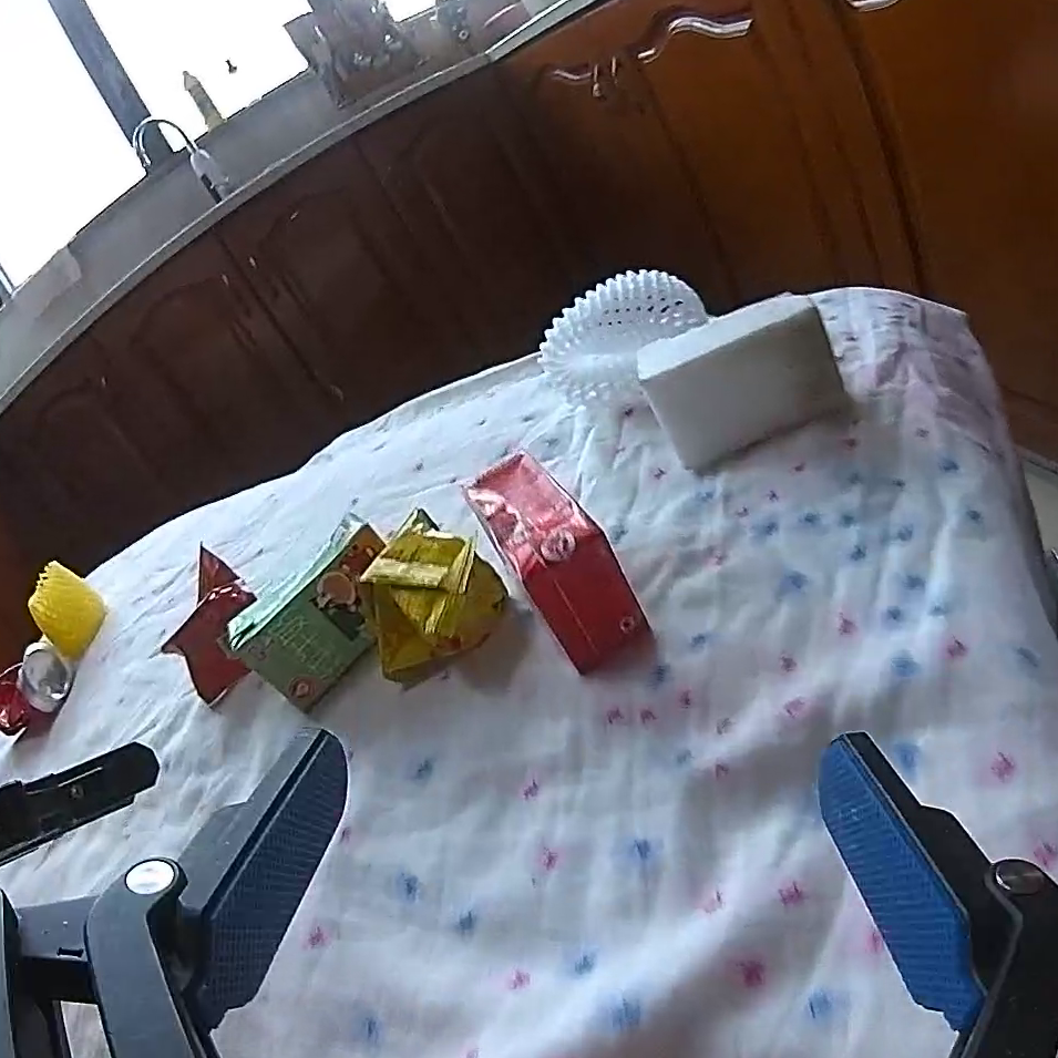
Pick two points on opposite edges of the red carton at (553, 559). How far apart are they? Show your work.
Physical span: about 3.0 cm
Edges: (520, 582), (601, 529)
Span in pixels = sqrt((601 - 520)^2 + (582 - 529)^2) = 97 px
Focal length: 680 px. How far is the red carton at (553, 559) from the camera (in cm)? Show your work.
Depth = focal length * physical span / span in pixels = 680 * 3.0 / 97 = 21.0 cm
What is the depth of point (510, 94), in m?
1.253
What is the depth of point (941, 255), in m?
0.664
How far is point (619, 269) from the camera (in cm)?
144.5
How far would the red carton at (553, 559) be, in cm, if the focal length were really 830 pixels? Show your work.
Depth = focal length * physical span / span in pixels = 830 * 3.0 / 97 = 25.7 cm
